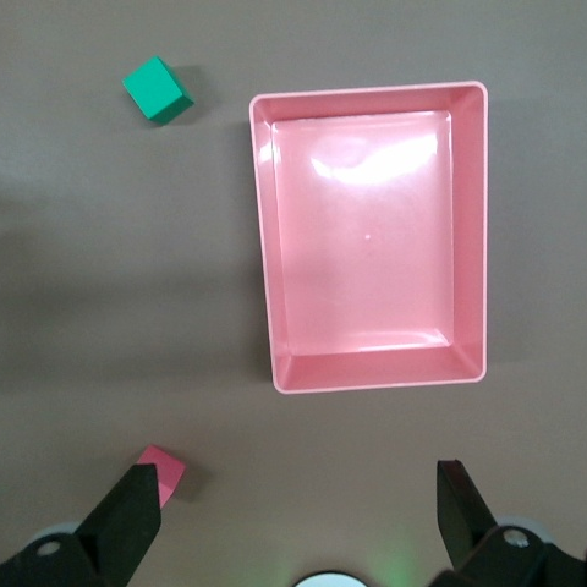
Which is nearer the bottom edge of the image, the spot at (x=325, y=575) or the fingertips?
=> the spot at (x=325, y=575)
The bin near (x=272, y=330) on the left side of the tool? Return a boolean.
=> true
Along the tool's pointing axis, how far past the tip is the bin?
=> 37.2 cm
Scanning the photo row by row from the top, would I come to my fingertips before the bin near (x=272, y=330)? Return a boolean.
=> false
